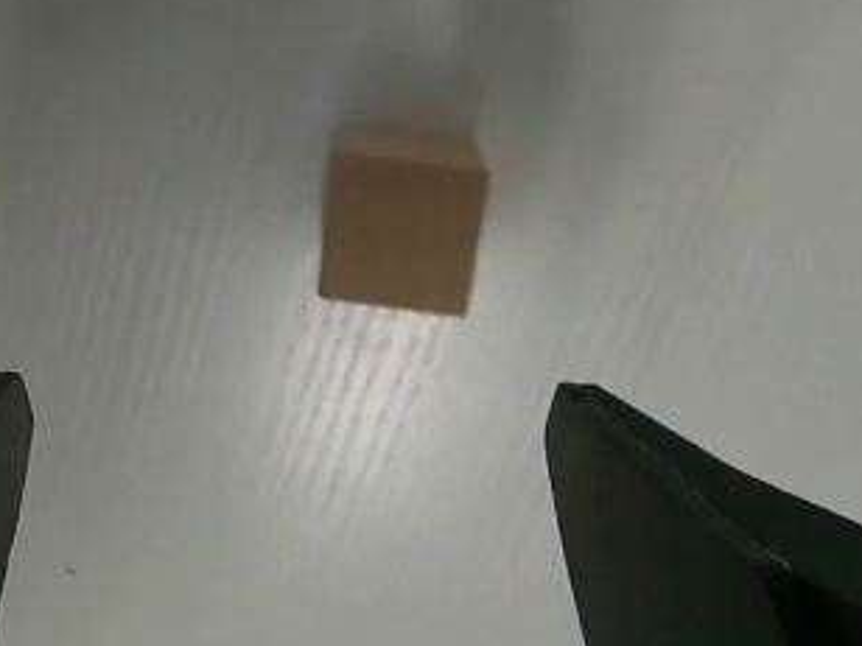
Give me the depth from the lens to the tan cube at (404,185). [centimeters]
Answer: 20.6 centimeters
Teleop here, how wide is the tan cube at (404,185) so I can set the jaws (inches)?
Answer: 1.1 inches
